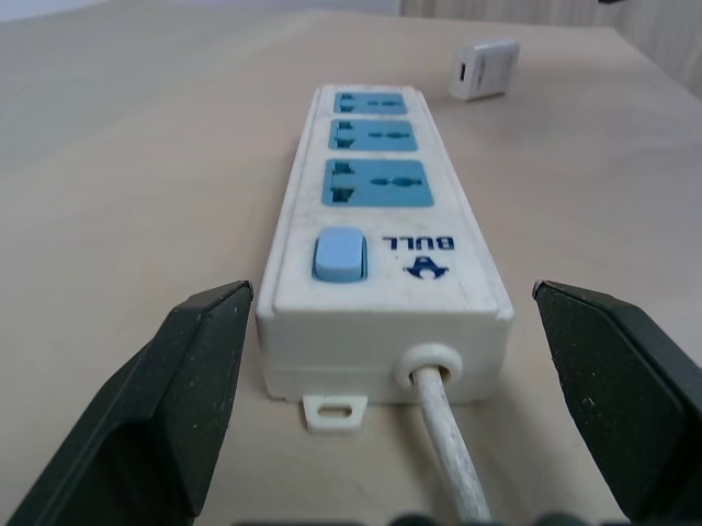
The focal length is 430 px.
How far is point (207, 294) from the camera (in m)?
0.09
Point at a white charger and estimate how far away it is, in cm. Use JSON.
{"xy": [483, 69], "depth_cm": 30.7}
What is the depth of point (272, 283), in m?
0.10
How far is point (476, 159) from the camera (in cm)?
23.7
